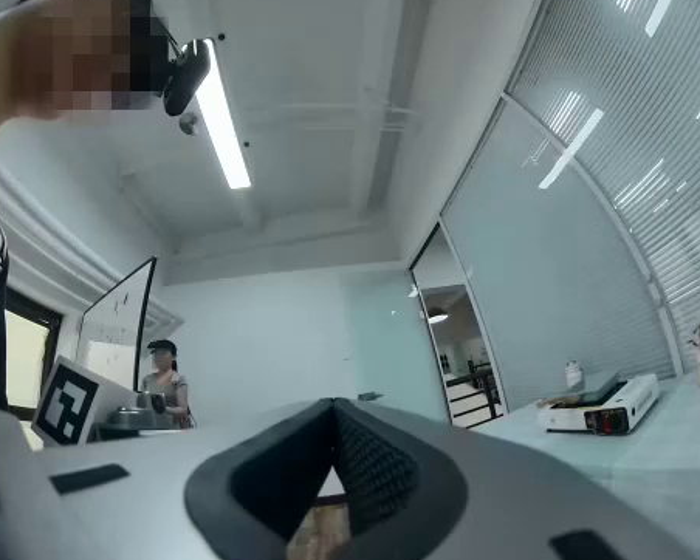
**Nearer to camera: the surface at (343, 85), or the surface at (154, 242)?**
surface at (343, 85)

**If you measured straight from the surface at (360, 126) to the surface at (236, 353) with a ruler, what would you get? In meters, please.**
2.80

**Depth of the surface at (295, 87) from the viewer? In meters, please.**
1.81

